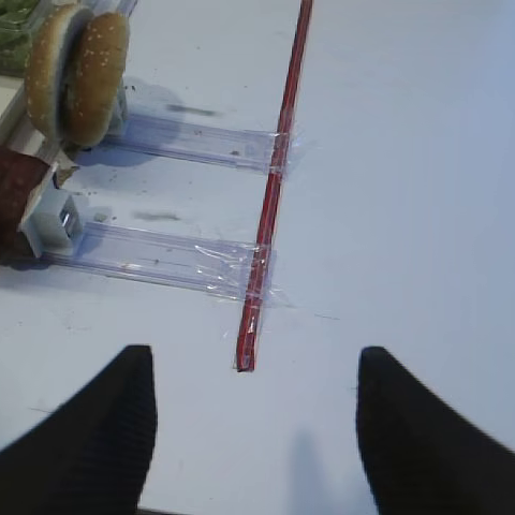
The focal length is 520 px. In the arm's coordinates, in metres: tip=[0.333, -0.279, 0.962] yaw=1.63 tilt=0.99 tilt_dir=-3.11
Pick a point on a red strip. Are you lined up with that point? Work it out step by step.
Red strip: at (246, 356)
Where the gripper would land if lowered straight down: (238, 506)
Error right in the picture ~ 0.003 m
Error up in the picture ~ 0.077 m
Picture right, in the arm's axes = (cos(yaw), sin(yaw)) = (cos(1.63), sin(1.63)) = (-0.059, 0.998)
Picture up, in the arm's axes = (-sin(yaw), cos(yaw)) = (-0.998, -0.059)
Move = error right * picture right + error up * picture up = 0.003 * (-0.059, 0.998) + 0.077 * (-0.998, -0.059) = (-0.077, -0.002) m
Target = tip + move = (0.333, -0.279) + (-0.077, -0.002) = (0.256, -0.281) m
Distance to move = sqrt((-0.077)**2 + (-0.002)**2) = 0.077 m
Lined up (within 0.02 m)? 0.077 >= 0.02, so no
